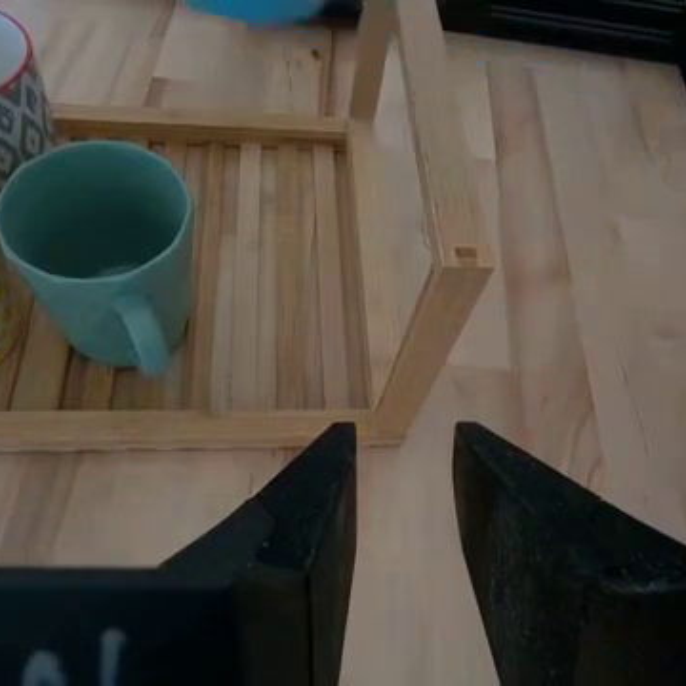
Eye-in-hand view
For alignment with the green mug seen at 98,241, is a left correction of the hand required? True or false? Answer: true
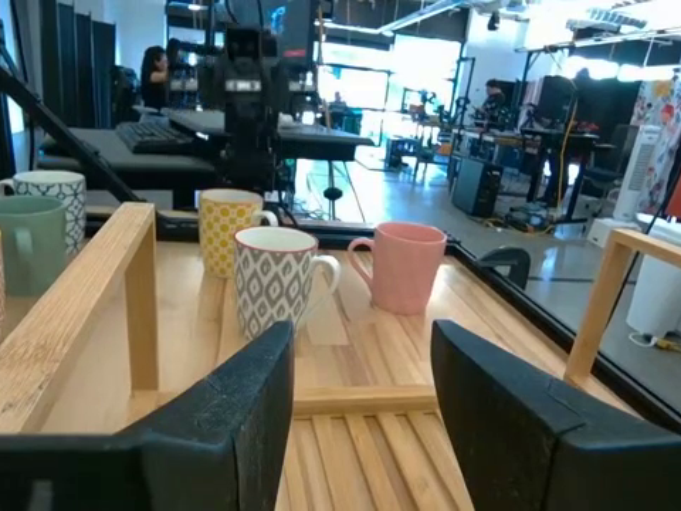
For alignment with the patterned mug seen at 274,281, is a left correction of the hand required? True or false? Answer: true
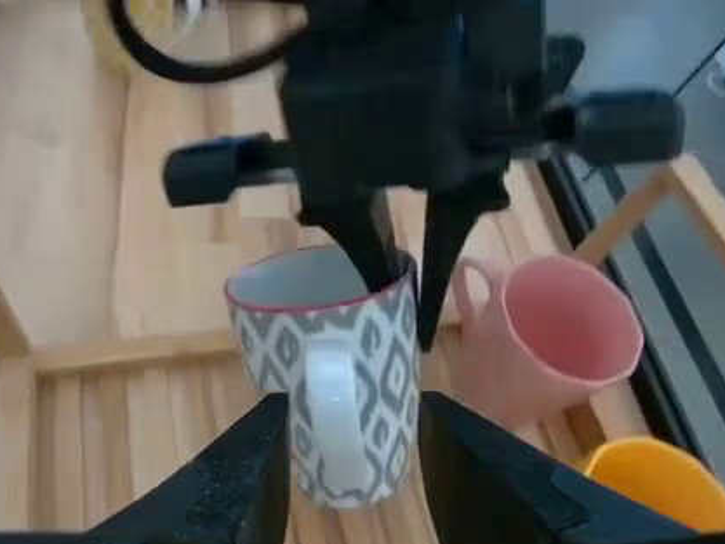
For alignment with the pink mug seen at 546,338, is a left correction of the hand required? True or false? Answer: false
